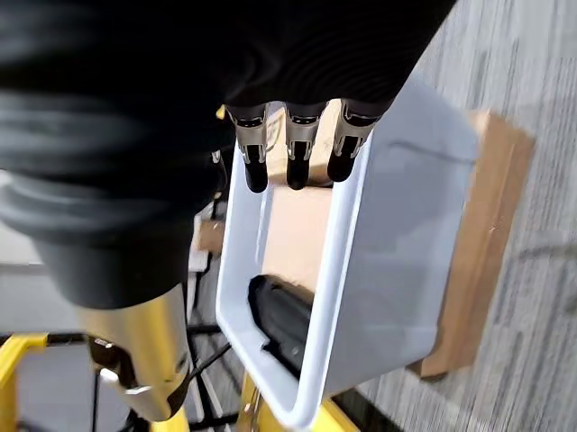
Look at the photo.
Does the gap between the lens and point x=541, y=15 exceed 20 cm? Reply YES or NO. YES.
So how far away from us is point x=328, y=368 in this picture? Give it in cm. 32.0
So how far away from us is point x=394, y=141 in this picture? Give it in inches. 11.7
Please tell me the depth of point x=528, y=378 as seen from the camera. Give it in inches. 17.3
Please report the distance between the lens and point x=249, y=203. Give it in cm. 53.6
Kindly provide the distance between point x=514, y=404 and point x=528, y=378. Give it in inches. 2.1
